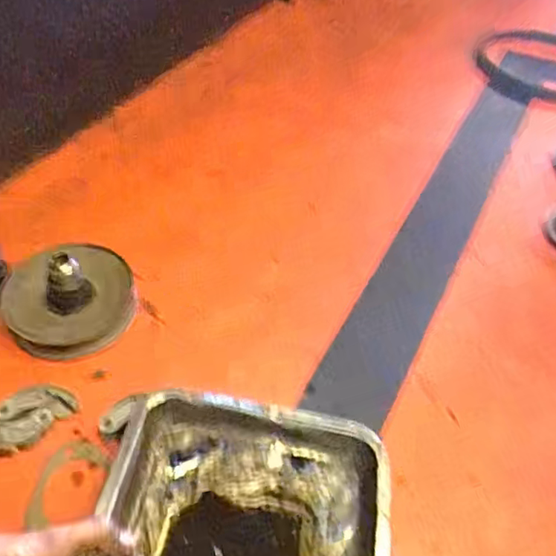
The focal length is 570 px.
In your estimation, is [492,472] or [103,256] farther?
[103,256]

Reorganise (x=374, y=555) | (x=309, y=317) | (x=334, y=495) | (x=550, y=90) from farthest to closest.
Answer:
(x=550, y=90) > (x=309, y=317) > (x=334, y=495) > (x=374, y=555)

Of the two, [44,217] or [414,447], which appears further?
[44,217]

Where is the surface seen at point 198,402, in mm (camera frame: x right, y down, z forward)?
(-85, 129, 596)

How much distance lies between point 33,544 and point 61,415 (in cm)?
27.2

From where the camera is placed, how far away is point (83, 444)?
1.957ft

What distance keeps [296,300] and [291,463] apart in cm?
44.6

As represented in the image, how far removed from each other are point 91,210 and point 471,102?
0.821 metres

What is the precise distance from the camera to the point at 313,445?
59.9 cm

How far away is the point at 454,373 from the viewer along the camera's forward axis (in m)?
0.681

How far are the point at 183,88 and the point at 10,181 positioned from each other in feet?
1.259

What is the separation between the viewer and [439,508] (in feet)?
1.954

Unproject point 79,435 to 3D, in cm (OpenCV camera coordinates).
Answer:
(-21.3, 16.7, 60.1)

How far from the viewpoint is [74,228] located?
936 mm

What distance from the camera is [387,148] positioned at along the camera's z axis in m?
1.165

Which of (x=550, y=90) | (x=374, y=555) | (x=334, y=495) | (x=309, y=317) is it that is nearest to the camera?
(x=374, y=555)

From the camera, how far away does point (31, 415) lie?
1.952 feet

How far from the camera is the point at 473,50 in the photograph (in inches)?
53.79

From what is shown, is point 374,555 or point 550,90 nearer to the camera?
point 374,555

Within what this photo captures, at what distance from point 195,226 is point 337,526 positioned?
0.550 meters

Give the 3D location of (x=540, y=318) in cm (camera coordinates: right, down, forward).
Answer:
(32.5, 4.9, 74.1)

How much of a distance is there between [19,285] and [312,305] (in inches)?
19.76

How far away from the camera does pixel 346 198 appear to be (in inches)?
43.01
